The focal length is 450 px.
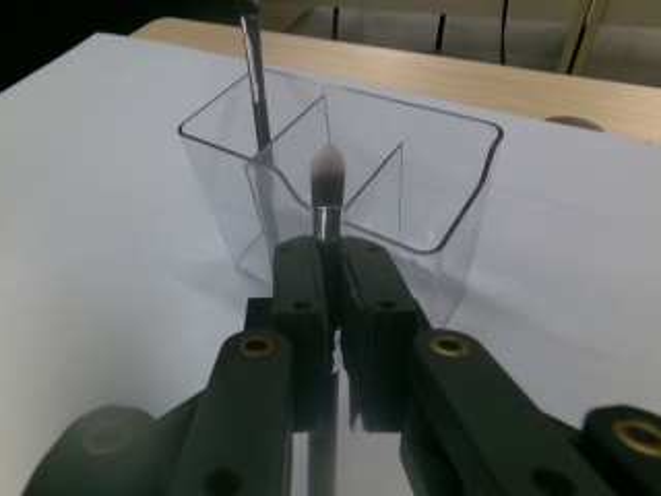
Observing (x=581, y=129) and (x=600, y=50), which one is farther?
(x=600, y=50)

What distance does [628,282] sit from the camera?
0.243 metres

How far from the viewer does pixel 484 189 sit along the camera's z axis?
176mm

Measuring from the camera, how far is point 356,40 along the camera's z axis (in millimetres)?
1856

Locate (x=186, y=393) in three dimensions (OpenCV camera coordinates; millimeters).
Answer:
(-73, 74, 222)

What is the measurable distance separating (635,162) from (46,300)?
15.03 inches

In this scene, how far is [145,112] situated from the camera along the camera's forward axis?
0.403m

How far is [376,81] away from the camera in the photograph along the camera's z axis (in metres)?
0.430

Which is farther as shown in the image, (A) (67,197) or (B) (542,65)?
(B) (542,65)

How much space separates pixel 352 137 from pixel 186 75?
29.5cm

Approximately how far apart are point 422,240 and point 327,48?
0.330m

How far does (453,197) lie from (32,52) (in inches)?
37.69

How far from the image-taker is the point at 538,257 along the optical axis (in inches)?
10.16

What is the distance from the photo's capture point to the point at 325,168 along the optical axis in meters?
0.088

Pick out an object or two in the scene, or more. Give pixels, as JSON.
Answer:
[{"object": "organizer", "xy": [348, 164]}]

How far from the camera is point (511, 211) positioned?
0.281 metres

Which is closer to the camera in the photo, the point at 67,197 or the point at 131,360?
the point at 131,360

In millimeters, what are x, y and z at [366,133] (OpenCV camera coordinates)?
(17, -54, 215)
